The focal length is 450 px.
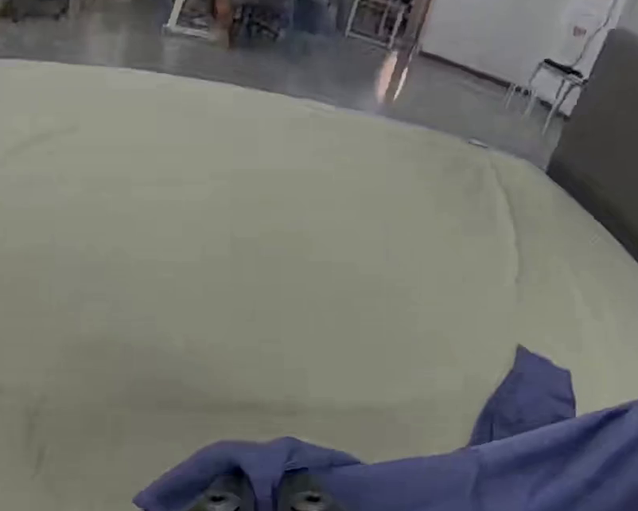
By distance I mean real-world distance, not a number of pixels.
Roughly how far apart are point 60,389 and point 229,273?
8.74 inches

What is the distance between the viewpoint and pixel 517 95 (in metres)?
7.21

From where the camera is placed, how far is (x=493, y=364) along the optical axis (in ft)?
1.60

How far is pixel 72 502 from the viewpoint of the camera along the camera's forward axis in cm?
23.8

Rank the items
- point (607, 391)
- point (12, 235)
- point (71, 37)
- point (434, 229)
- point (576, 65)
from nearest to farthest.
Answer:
1. point (12, 235)
2. point (607, 391)
3. point (434, 229)
4. point (71, 37)
5. point (576, 65)

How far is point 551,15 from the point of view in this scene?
262.28 inches

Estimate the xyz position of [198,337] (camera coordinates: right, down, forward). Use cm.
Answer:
(-10.8, 7.4, 39.2)

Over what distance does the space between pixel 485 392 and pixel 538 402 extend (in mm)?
68

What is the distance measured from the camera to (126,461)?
0.28 meters

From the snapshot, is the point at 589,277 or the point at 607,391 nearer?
the point at 607,391

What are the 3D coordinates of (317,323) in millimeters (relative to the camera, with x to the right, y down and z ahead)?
(-1, 69, 458)

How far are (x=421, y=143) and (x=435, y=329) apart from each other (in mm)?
684

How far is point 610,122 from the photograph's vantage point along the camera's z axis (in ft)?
3.51

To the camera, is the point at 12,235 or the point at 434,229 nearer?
the point at 12,235

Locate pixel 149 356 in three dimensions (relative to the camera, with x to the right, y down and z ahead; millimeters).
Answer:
(-142, 86, 357)

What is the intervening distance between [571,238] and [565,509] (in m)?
0.86

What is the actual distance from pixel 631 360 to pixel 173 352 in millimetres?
656

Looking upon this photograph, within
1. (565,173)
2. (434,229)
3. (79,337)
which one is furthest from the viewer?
(565,173)

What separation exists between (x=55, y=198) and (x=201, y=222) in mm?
188

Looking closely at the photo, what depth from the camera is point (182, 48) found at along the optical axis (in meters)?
3.37

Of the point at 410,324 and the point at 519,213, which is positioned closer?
the point at 410,324

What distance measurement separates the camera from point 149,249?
0.47 m

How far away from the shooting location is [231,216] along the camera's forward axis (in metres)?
0.57
